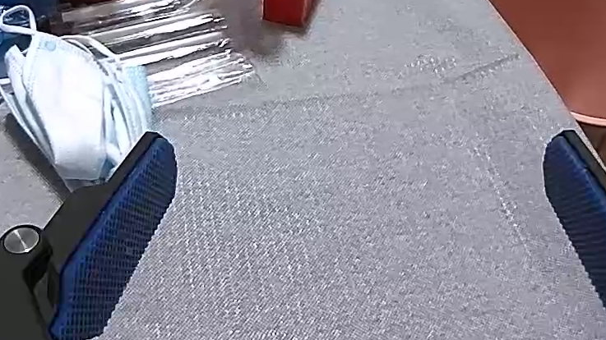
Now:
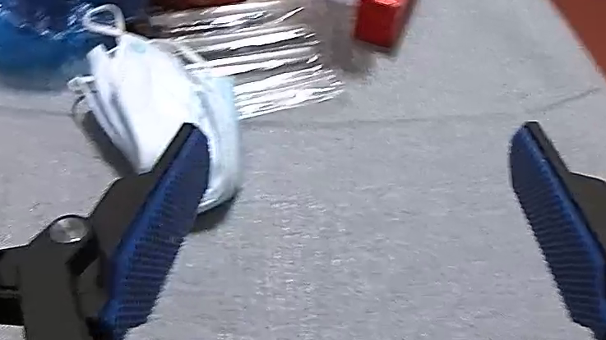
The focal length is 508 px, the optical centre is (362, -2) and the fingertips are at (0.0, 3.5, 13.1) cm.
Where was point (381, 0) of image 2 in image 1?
out of view
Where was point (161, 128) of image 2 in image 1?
[72, 123]
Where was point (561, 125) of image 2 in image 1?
[478, 94]
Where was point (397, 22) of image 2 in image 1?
[307, 1]
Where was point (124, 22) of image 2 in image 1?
[36, 21]
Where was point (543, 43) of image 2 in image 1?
[458, 13]
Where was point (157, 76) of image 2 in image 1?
[67, 72]
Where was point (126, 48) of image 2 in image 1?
[37, 47]
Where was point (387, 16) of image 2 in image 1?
out of view
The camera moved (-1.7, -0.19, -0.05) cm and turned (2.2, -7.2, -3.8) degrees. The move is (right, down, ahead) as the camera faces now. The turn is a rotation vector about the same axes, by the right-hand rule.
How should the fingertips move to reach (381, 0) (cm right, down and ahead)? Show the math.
Match in image 1: out of view, so can't triangulate
Depth ≈ 29.7 cm
Right of the camera = (x - centre x) * depth / focal length = (381 - 362) * 29.7 / 508 = 1.1 cm
Down from the camera = (y - centre y) * depth / focal length = (0 - (-2)) * 29.7 / 508 = 0.1 cm
From the fingertips = (right, down, depth) - fingertips = (1.1, 0.1, 29.7) - (0.0, 3.5, 13.1) = (1.1, -3.4, 16.6) cm
Would the fingertips close on that exact spot? no
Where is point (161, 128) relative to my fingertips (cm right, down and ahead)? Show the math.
Match in image 1: (72, 123)
Lens distortion: too large to triangulate
Depth ≈ 19.3 cm
Right of the camera ≈ -8.3 cm
Down from the camera ≈ 5.4 cm
From the fingertips = (right, down, depth) - fingertips = (-8.3, 5.4, 19.3) - (0.0, 3.5, 13.1) = (-8.3, 1.9, 6.2) cm
Would the fingertips close on that exact spot? no
